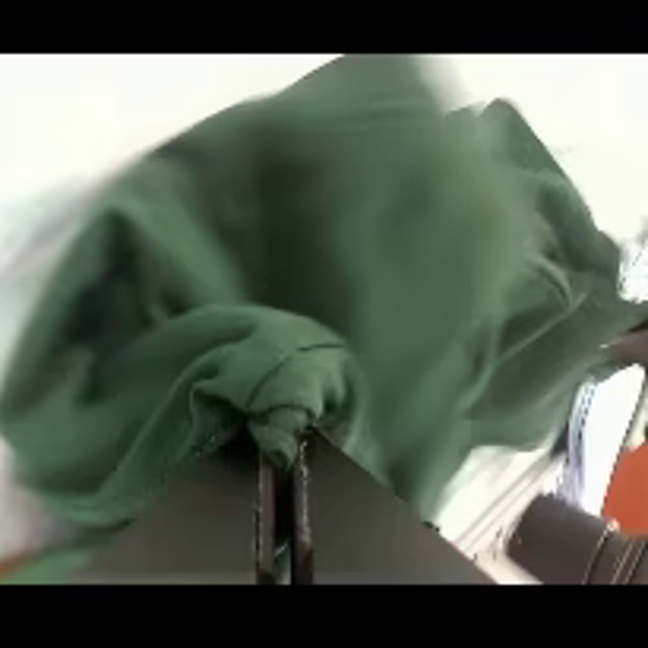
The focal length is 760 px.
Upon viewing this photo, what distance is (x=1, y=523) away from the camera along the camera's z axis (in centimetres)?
24.2

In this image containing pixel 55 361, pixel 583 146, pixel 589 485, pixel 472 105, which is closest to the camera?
pixel 55 361

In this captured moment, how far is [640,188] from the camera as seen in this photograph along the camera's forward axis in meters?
0.723

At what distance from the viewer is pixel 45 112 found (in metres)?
0.200

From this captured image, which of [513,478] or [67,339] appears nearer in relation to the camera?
[67,339]

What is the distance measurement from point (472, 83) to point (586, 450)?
0.525 m

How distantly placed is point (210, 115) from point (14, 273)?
8.2cm

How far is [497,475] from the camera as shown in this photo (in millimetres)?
636

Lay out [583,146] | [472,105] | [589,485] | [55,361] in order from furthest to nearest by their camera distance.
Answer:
[589,485] > [583,146] > [472,105] > [55,361]

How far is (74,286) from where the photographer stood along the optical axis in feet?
0.726

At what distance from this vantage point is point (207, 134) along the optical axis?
0.241 m

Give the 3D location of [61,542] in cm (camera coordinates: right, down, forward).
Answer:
(-9.3, 7.8, 26.5)

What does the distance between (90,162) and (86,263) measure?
29 millimetres

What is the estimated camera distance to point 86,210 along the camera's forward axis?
22.5cm

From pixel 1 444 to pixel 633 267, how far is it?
71.6 centimetres

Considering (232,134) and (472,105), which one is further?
(472,105)

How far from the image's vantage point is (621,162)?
25.49 inches

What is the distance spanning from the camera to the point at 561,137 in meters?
0.513

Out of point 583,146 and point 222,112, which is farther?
point 583,146

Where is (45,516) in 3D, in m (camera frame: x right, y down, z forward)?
(-0.095, 0.066, 0.256)

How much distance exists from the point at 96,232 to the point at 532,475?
59.4cm

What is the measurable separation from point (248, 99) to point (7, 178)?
9.0cm

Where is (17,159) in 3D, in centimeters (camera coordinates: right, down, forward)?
(-8.2, -4.4, 19.9)
